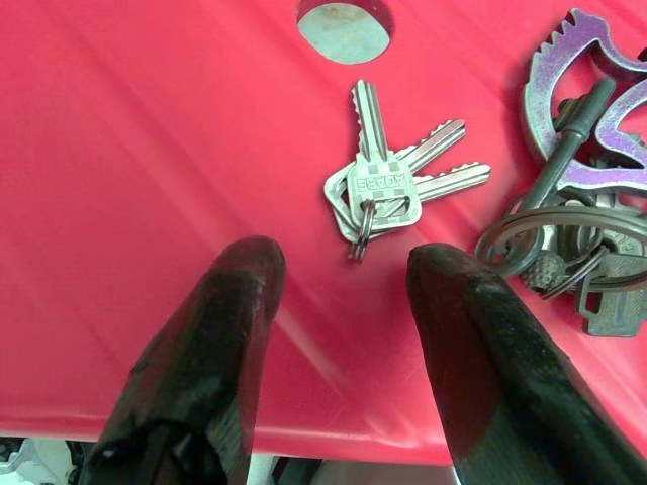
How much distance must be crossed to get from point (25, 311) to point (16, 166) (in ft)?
0.141

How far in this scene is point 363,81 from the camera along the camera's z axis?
127 millimetres

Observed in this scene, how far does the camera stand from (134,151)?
12.1 cm

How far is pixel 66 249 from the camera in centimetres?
11.0

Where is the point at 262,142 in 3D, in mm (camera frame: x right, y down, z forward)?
(-18, -28, 124)

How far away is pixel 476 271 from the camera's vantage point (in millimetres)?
80

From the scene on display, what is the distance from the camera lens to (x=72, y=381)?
0.101m

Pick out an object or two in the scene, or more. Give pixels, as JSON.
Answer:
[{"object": "purple keyring", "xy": [544, 89]}]

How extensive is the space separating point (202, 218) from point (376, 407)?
7.0 centimetres

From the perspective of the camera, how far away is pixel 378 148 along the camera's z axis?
0.120 m

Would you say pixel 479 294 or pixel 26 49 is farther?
pixel 26 49

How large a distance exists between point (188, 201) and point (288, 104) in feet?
0.142

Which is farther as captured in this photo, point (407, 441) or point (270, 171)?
point (270, 171)

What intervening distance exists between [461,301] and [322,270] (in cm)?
4.9

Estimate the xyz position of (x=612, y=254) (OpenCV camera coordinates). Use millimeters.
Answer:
(76, 5, 104)

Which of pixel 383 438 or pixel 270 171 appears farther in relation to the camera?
pixel 270 171

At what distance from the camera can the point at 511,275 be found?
0.105 meters

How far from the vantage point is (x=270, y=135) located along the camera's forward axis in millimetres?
124
